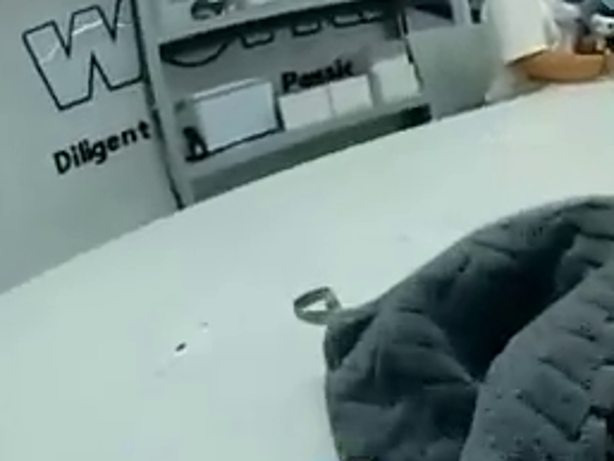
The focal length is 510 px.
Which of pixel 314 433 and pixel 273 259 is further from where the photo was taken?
pixel 273 259

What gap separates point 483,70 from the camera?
1712 millimetres

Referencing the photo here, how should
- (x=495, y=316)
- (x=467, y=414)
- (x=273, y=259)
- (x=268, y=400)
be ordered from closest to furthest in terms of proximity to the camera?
(x=467, y=414)
(x=495, y=316)
(x=268, y=400)
(x=273, y=259)

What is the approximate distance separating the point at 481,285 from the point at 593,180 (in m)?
0.353

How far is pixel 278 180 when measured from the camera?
3.168 ft

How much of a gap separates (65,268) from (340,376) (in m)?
0.761

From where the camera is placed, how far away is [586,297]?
0.167 meters

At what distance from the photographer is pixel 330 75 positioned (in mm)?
2813

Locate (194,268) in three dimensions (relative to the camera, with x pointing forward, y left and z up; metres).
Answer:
(0.601, 0.138, -0.044)

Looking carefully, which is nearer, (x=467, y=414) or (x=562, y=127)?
(x=467, y=414)

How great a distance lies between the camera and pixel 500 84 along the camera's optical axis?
4.819ft

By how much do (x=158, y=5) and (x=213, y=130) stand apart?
2.020 ft

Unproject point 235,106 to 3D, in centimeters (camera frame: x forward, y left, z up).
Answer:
(227.0, 35.2, 55.2)

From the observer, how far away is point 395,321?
23.6 centimetres

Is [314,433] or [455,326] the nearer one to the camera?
[455,326]

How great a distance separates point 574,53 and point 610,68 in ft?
0.443

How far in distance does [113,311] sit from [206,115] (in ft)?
5.835

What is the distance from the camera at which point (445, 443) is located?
18.6 centimetres

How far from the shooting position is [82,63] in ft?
7.594

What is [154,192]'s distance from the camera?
2569mm

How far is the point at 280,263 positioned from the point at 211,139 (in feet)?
6.043

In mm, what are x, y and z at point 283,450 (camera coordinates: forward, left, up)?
(253, 19, -114)

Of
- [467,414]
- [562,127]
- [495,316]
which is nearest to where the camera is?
[467,414]
